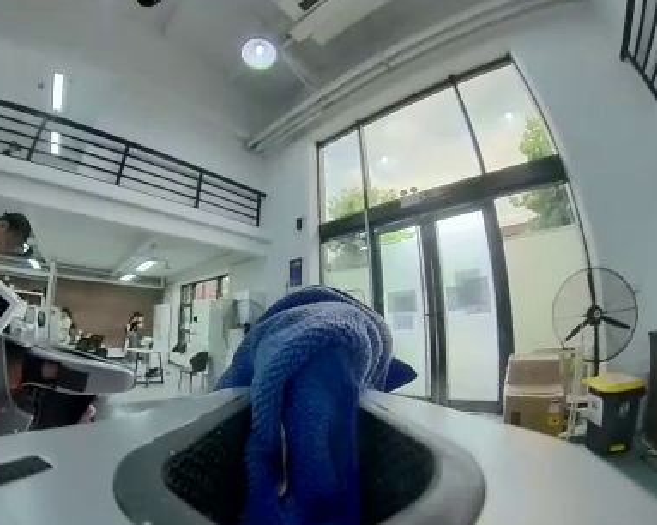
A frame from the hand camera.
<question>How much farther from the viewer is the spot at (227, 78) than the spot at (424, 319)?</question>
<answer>It's 3.7 ft farther away.</answer>
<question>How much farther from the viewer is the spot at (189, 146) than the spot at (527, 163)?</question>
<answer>It's 4.3 ft farther away.</answer>
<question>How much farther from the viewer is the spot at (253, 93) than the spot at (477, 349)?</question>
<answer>It's 6.6 ft farther away.</answer>
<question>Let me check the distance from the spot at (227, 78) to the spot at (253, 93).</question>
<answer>They're about 2.0 ft apart.</answer>
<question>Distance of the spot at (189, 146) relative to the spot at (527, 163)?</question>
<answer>Approximately 16.1 ft.</answer>
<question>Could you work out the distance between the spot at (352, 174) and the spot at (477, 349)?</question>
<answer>It comes to 10.1 ft.</answer>
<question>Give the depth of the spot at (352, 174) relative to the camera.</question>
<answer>Close to 13.5 ft.</answer>
